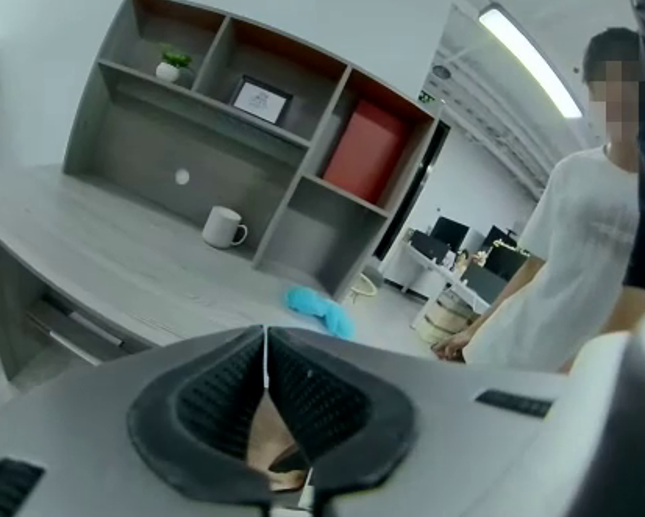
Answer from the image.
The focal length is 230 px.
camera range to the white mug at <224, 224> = 0.560 meters
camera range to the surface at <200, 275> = 0.441 meters
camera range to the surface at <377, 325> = 2.590 meters
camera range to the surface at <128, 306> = 0.271 meters
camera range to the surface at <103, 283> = 0.267 meters
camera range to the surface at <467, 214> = 3.824 meters
